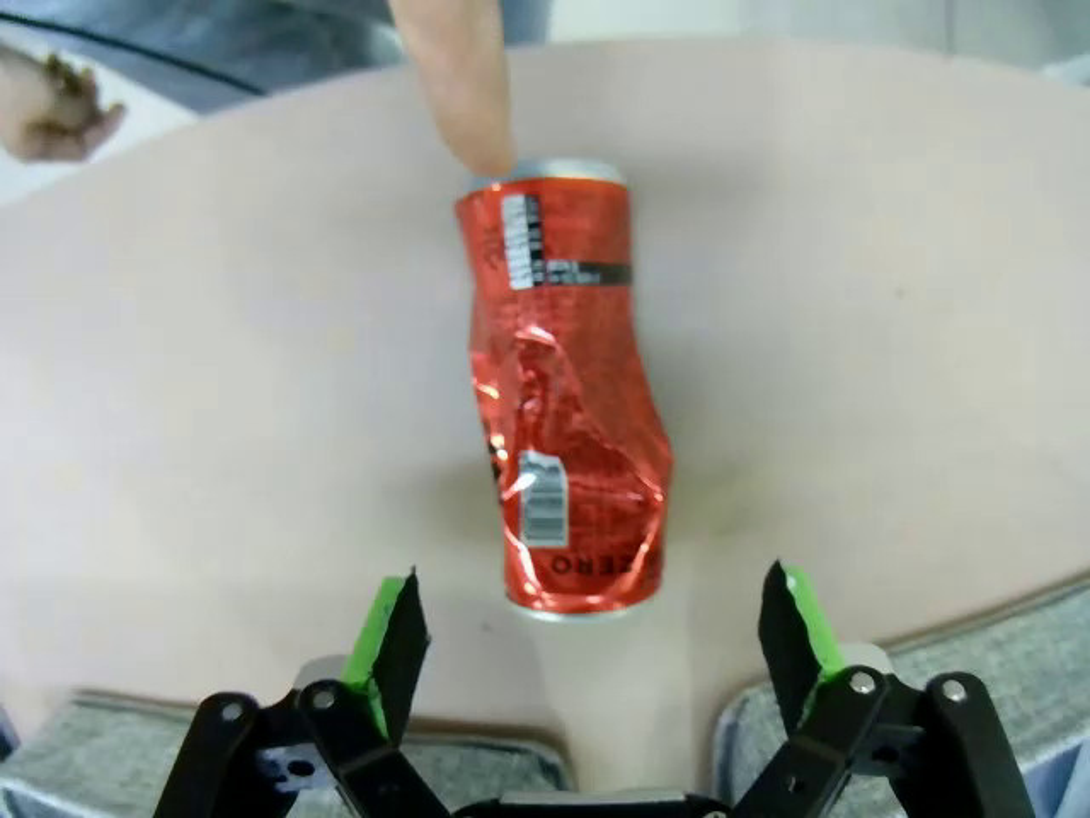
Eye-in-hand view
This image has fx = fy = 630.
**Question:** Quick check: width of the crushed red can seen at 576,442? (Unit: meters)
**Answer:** approximately 0.050 meters

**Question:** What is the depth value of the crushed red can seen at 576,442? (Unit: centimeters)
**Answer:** approximately 16.4 centimeters

